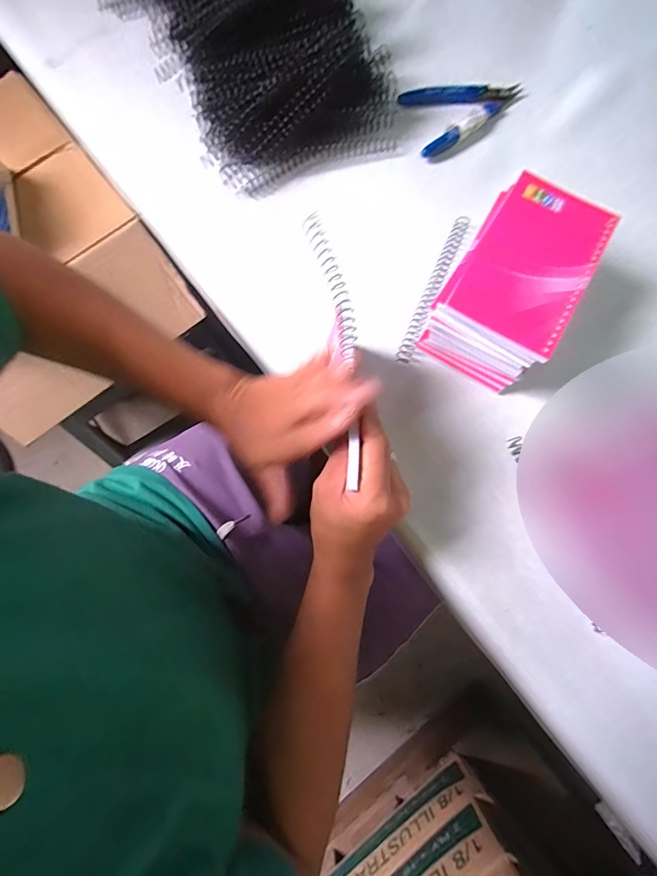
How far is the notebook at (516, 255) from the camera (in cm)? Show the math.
Edges: (567, 191), (488, 332)
Physical size parallel to the image plane ≈ 12.0 cm
Apparent size = √((567 - 488)² + (332 - 191)²) = 162 px
Focal length ≈ 420 px
Depth = focal length · physical size / apparent size = 420 · 12.0 / 162 = 31.1 cm
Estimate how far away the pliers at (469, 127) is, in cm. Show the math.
Edges: (397, 103), (522, 89)
Physical size parallel to the image plane ≈ 12.1 cm
Apparent size = √((522 - 397)² + (103 - 89)²) = 126 px
Depth = focal length · physical size / apparent size = 420 · 12.1 / 126 = 40.3 cm
